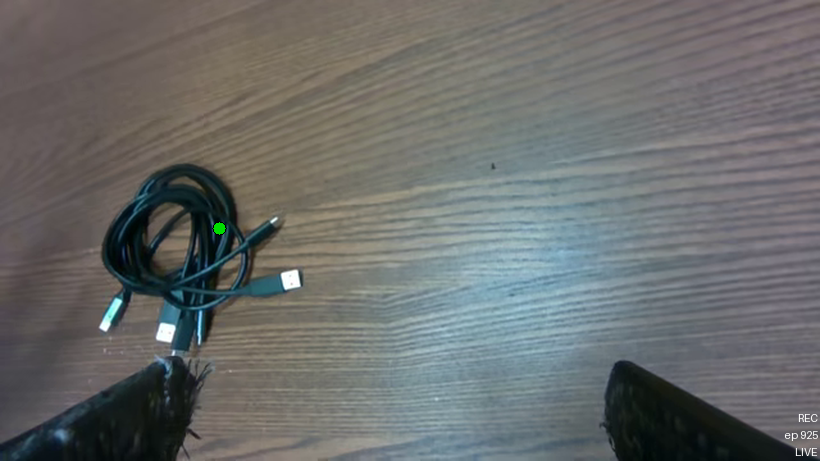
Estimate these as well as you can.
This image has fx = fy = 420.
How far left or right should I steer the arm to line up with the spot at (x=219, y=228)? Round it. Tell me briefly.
Looks like 15cm left.

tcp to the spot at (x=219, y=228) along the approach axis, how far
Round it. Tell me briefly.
23cm more.

